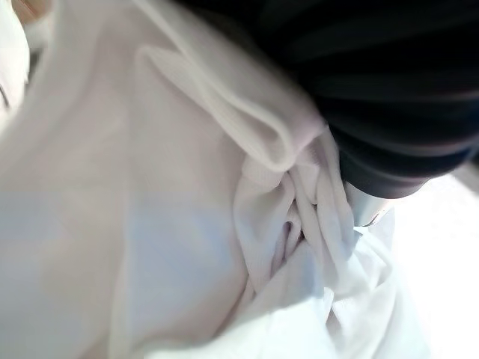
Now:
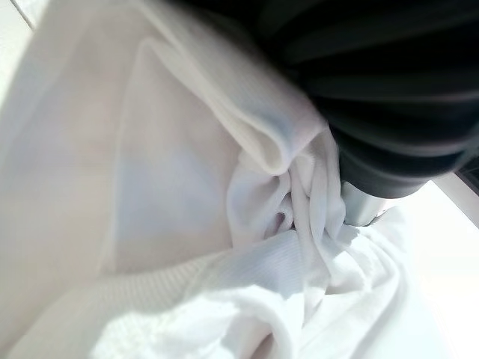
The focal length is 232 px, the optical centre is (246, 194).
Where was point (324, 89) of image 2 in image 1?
on the gripper
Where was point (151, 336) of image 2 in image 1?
out of view
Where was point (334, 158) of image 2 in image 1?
moved
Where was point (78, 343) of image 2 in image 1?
out of view
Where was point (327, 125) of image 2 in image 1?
on the gripper
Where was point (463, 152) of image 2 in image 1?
on the gripper
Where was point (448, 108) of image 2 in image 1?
on the gripper
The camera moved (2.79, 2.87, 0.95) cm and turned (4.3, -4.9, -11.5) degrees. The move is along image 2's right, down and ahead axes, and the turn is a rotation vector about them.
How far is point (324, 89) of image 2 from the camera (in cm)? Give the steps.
Same point in image 1: it moves with the camera, so can't triangulate
Estimated depth ≈ 5.2 cm
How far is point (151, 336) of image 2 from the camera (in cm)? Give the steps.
Same point in image 1: out of view, so can't triangulate
Estimated depth ≈ 6.8 cm
